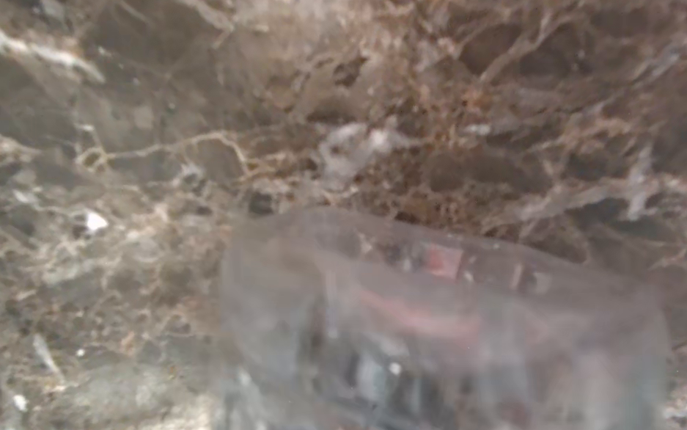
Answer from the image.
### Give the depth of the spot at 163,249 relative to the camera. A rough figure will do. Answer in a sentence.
It's about 11 cm away.

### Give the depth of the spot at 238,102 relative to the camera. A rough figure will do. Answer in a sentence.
It's about 10 cm away.

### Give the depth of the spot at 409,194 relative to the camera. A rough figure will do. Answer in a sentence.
It's about 10 cm away.

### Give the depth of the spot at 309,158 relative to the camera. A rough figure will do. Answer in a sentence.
It's about 10 cm away.

